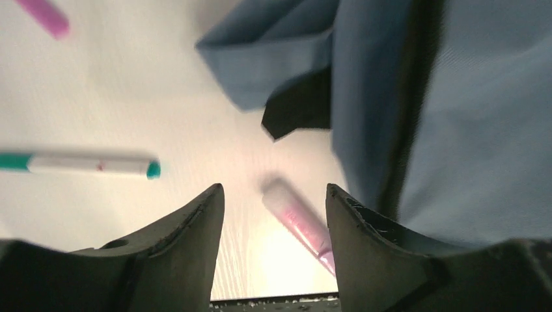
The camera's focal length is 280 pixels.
distance camera to the spot at pixel <347, 55> - 144 millimetres
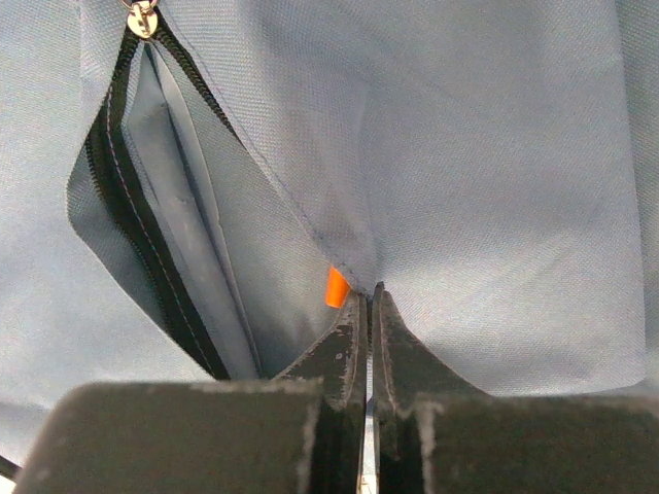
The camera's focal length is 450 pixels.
distance camera to the spot at pixel <240, 54> - 144 millimetres
